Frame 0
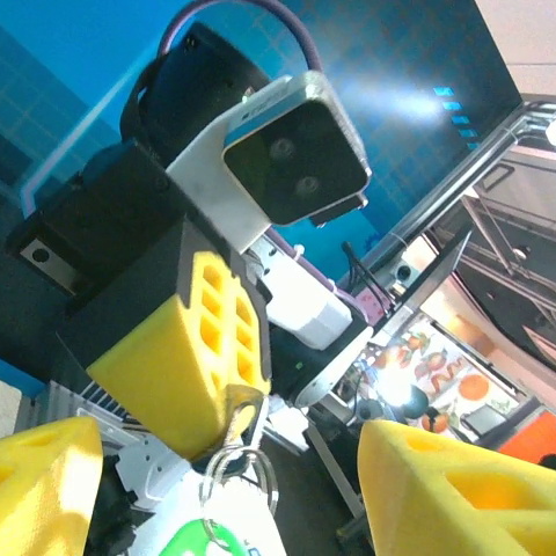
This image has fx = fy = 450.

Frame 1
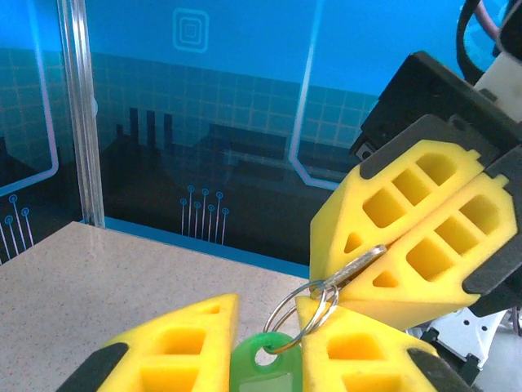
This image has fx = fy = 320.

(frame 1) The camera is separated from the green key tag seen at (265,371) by seven centimetres.
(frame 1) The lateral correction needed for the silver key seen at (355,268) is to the right.
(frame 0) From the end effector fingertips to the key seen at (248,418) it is three centimetres.
